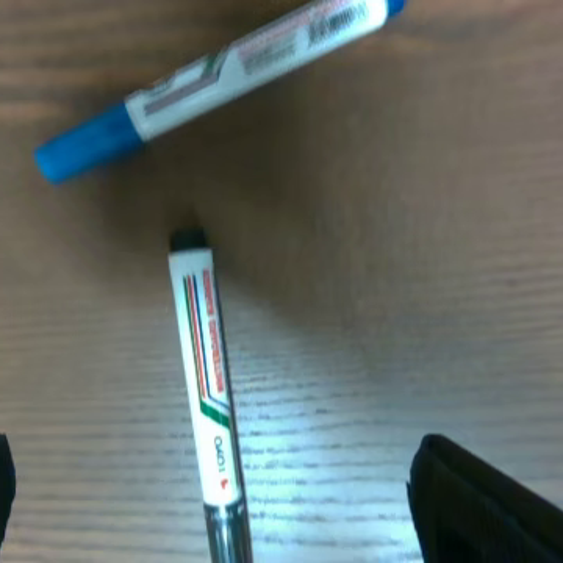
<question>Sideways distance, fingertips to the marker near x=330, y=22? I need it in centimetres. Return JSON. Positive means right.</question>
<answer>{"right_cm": 4.3}</answer>
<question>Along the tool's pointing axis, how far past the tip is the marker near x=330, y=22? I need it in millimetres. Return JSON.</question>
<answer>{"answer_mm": 122}</answer>
